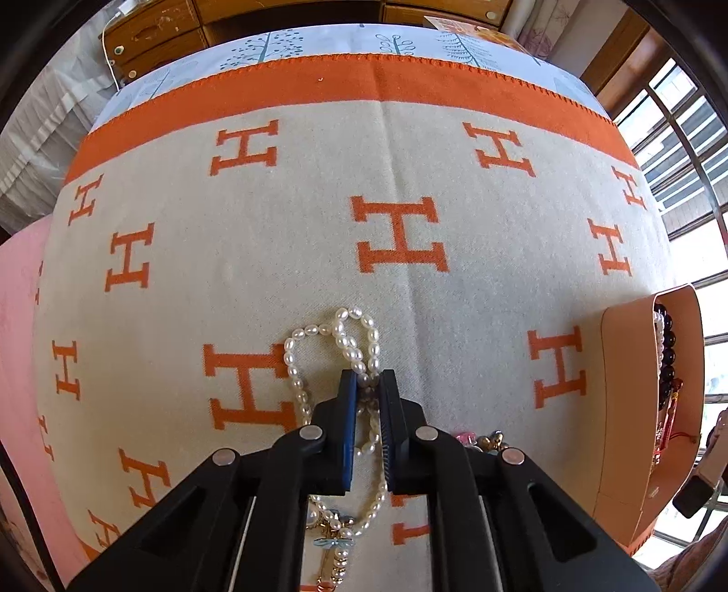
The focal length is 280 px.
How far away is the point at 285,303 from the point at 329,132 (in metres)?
0.111

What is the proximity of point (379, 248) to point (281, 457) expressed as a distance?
106 millimetres

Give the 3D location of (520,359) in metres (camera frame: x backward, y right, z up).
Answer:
(-0.133, 0.086, -0.027)

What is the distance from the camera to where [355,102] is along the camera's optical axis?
0.157 m

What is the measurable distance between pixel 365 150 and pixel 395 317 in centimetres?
10.1

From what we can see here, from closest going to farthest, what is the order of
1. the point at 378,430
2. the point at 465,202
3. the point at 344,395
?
1. the point at 344,395
2. the point at 378,430
3. the point at 465,202

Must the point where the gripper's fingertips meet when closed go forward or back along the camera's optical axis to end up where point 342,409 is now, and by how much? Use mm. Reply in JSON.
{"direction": "back", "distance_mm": 39}

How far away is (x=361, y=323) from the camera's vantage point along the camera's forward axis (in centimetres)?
13.3

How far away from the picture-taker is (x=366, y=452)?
0.403 feet

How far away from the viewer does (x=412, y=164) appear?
149 mm

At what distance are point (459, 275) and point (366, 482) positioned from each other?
115mm

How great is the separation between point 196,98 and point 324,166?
0.520 feet

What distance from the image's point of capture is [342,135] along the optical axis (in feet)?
0.495

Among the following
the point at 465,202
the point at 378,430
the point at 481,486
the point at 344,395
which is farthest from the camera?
the point at 465,202

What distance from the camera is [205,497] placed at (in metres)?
0.049

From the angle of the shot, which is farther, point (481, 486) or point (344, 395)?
point (344, 395)

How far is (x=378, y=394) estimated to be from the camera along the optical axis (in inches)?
4.60

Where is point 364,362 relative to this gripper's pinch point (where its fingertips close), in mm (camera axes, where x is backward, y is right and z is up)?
(0, 1, 10)

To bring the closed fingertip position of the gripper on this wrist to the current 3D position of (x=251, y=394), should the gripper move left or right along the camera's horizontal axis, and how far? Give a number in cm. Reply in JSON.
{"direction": "left", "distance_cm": 5.4}

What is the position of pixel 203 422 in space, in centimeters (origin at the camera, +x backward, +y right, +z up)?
(-12.1, -8.4, -5.9)

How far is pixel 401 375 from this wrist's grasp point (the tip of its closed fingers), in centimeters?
1.9

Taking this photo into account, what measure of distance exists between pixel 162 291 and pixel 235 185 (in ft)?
0.250

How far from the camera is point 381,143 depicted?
15.1 cm

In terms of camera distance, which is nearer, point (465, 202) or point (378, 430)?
point (378, 430)

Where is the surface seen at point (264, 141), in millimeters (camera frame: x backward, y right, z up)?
(-149, -63, 108)

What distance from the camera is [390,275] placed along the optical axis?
0.137 m
